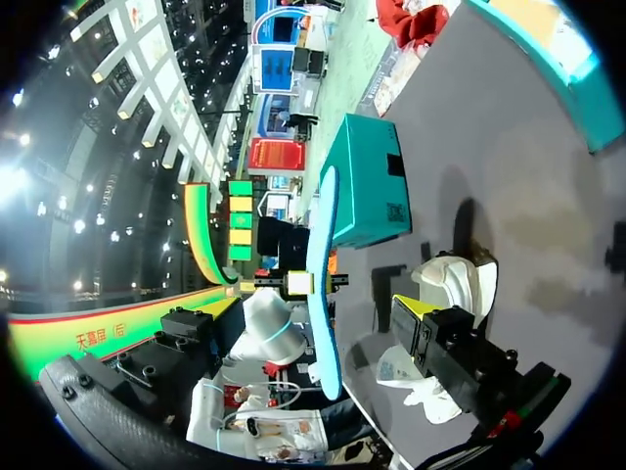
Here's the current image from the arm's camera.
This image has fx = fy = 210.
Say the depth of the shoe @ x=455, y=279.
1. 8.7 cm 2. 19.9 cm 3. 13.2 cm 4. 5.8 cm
2
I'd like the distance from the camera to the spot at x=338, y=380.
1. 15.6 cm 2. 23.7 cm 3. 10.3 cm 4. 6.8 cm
1
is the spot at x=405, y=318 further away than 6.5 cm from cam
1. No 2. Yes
2
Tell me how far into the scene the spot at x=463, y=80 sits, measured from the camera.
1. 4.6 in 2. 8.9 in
2
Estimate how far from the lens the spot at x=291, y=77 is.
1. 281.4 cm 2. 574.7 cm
2
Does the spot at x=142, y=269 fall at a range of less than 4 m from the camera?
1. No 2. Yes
1
